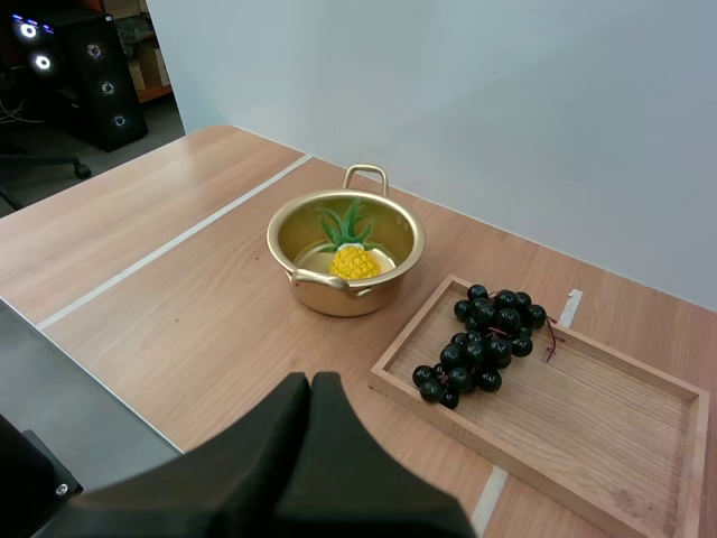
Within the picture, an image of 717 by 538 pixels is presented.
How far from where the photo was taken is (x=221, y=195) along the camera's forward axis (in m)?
0.630

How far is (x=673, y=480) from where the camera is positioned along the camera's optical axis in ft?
1.127

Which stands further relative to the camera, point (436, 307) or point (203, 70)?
point (203, 70)

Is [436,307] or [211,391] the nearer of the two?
[211,391]

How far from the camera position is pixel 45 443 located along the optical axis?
1.072 meters

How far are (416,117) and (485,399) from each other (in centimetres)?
36.5

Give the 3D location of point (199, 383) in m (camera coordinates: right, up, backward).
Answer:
(-0.150, -0.103, -0.403)

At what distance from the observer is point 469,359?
37.2 centimetres

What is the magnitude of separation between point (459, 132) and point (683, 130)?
9.08 inches

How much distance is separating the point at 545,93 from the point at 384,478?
495 millimetres

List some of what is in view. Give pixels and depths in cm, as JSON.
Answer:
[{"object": "pineapple", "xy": [354, 261], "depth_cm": 44.7}, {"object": "tray", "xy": [626, 437], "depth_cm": 36.9}, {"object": "pot", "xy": [336, 289], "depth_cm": 41.8}]

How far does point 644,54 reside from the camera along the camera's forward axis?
39.5 centimetres

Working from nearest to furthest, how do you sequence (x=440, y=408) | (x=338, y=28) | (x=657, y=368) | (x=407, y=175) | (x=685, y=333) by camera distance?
(x=440, y=408) < (x=657, y=368) < (x=685, y=333) < (x=338, y=28) < (x=407, y=175)

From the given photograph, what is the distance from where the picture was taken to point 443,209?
0.622 metres

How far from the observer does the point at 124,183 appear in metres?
0.646

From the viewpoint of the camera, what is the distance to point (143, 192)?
0.630 metres

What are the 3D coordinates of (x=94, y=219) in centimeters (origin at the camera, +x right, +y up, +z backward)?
(-35.8, 7.2, -57.9)

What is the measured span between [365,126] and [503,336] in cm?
37.6
